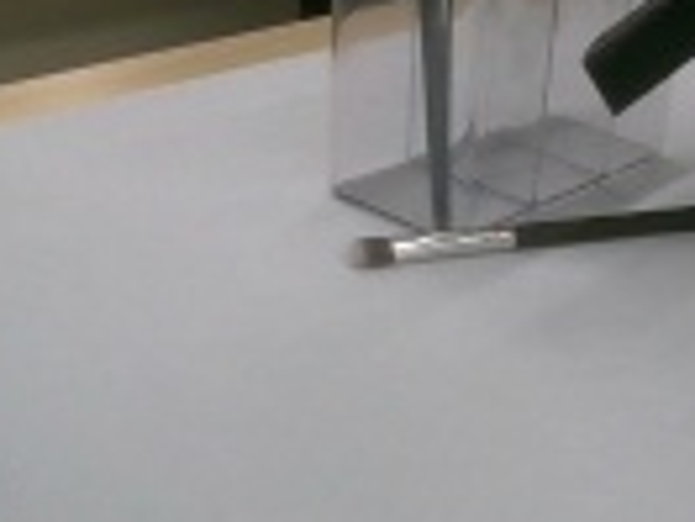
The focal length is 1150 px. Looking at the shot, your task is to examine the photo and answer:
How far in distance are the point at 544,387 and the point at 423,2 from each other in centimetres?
12.2

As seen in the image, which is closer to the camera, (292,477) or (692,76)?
(292,477)

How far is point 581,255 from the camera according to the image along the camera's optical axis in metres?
0.358

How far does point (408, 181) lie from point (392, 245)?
0.091 ft

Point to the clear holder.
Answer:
(497, 50)

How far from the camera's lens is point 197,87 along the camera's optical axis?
1.609ft

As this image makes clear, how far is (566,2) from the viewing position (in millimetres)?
355

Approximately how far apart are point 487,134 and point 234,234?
0.085 m

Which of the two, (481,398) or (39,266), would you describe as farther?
(39,266)

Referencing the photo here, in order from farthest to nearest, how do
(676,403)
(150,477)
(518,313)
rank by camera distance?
(518,313) → (676,403) → (150,477)

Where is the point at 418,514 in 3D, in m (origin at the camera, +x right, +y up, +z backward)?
(0.016, -0.054, -0.244)

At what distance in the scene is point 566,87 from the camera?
14.62 inches

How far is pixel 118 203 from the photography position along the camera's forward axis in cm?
38.2

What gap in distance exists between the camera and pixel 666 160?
0.435 metres

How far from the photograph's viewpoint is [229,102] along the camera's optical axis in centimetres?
47.4

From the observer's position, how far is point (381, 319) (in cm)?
31.8

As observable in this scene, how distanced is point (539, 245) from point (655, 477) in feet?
0.387

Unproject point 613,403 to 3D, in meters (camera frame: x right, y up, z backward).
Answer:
(0.067, -0.036, -0.283)

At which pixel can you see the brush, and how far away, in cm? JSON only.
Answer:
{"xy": [576, 229], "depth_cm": 36.3}
